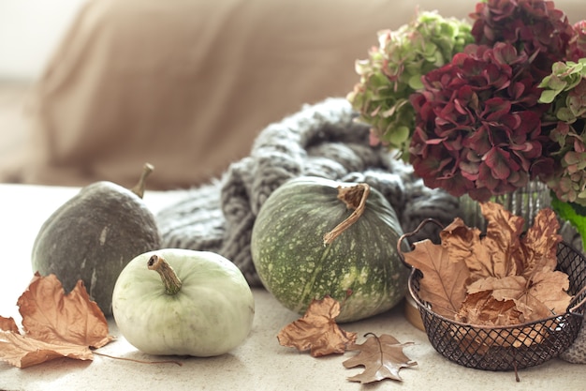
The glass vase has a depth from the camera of 5 feet.
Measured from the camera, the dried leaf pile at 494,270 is 5 feet away.
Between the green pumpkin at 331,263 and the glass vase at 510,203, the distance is 1 foot.
